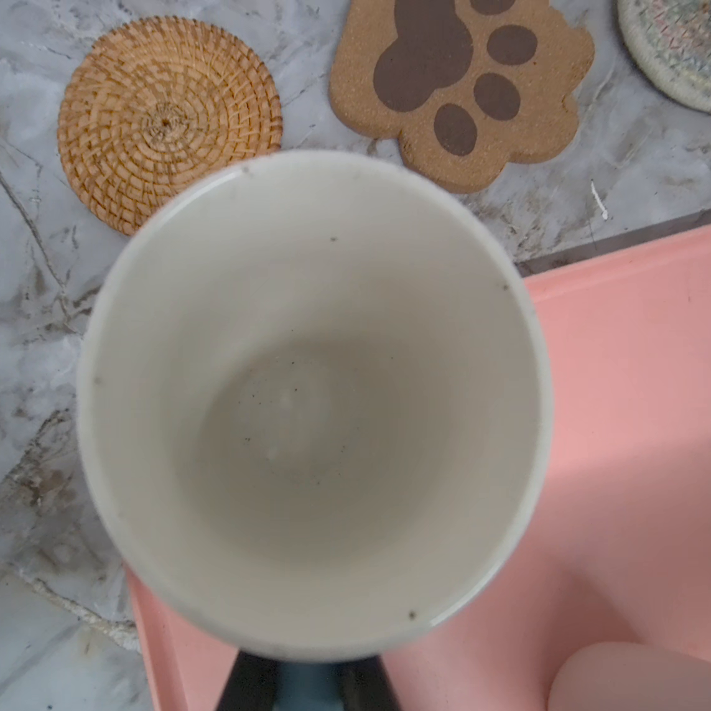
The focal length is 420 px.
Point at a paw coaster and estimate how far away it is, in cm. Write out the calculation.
Pixel: (453, 76)
Endpoints: (329, 96), (572, 96)
Span in the image = 572 − 329 = 243 px
Physical span ≈ 11.5 cm
Distance = focal length × physical span / span in the image = 420 × 11.5 / 243 = 19.9 cm
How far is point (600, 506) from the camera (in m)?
0.185
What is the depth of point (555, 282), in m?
0.186
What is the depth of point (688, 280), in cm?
19.4
